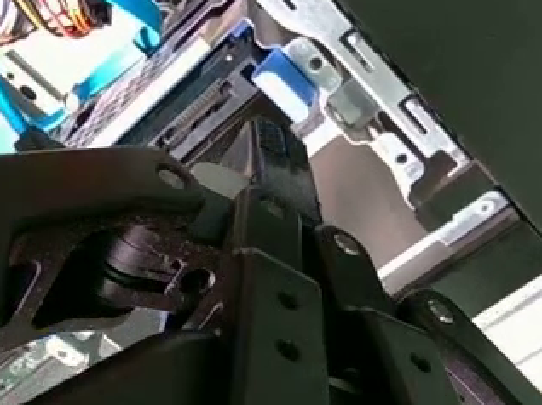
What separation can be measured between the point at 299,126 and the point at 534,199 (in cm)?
6.3

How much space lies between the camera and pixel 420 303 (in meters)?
0.125

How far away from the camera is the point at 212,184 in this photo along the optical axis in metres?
0.136

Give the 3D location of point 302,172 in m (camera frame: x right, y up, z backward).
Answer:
(0.007, 0.007, -0.151)

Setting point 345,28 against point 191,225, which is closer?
point 191,225

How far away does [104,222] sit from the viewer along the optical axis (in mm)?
100

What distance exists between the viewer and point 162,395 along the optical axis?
0.253 feet

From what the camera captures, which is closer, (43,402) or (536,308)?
(43,402)

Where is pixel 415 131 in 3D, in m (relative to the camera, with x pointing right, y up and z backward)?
(0.035, 0.017, -0.170)

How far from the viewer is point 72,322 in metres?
0.105

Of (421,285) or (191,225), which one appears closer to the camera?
(191,225)

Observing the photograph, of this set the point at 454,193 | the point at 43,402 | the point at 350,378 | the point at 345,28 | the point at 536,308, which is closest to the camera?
the point at 43,402

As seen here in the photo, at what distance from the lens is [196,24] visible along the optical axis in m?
0.207

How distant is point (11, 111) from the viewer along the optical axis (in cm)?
13.0

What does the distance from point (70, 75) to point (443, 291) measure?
0.213m

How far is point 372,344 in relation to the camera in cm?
9.9

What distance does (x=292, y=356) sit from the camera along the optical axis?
0.279 ft

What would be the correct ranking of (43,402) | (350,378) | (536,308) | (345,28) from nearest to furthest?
(43,402), (350,378), (345,28), (536,308)

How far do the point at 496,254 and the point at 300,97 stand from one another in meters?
0.068

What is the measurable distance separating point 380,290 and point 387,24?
2.50 inches

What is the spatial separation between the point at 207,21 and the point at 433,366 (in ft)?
0.447

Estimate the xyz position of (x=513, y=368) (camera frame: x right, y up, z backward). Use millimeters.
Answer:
(41, -28, -118)
